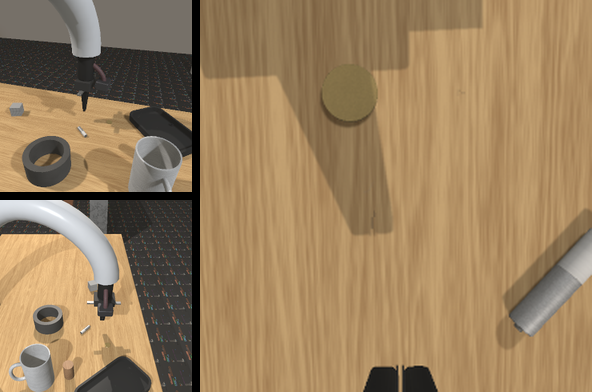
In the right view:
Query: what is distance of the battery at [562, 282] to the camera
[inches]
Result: Around 4.8 in
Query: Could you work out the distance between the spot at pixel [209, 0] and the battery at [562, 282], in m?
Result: Around 0.155 m
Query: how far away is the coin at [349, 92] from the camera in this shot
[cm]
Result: Around 12.0 cm
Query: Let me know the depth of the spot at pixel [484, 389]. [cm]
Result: Around 13.3 cm
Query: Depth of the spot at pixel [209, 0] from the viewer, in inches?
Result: Around 4.6 in
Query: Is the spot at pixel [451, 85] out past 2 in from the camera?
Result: Yes
